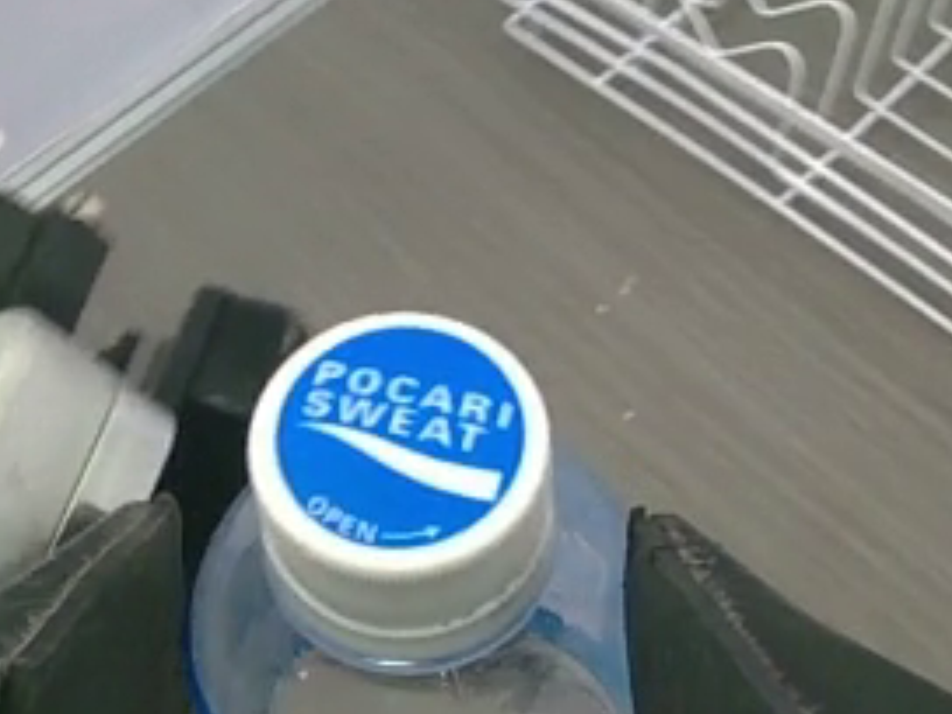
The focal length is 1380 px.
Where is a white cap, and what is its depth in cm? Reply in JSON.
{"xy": [400, 439], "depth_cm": 13.5}
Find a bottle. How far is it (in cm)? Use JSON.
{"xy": [411, 684], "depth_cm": 15.7}
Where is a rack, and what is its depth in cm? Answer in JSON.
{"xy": [946, 113], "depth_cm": 64.7}
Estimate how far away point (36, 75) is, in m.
0.743
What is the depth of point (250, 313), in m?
0.218
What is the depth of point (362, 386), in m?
0.138
